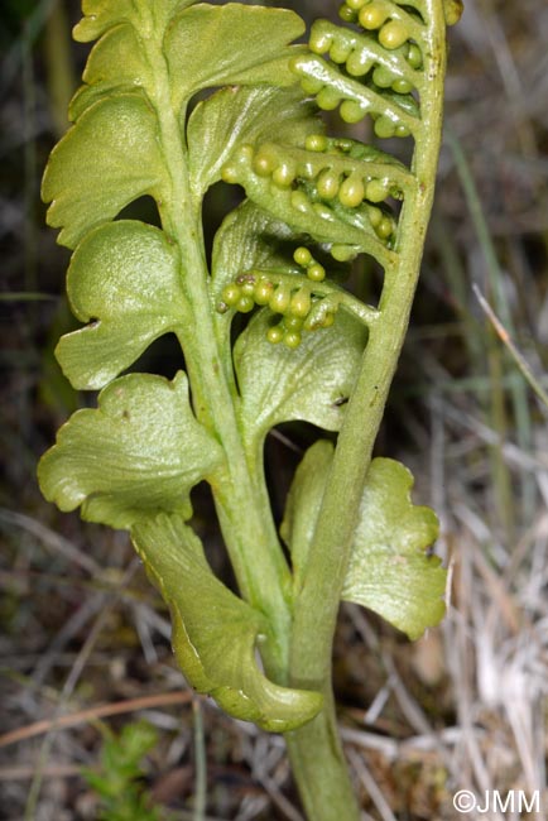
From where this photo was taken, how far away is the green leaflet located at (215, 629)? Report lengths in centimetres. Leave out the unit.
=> 7.7
